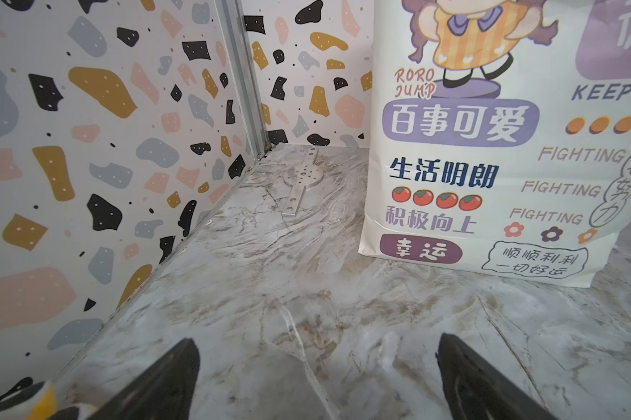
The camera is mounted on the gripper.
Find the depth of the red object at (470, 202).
7.5 inches
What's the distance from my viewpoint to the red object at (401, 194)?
8.2 inches
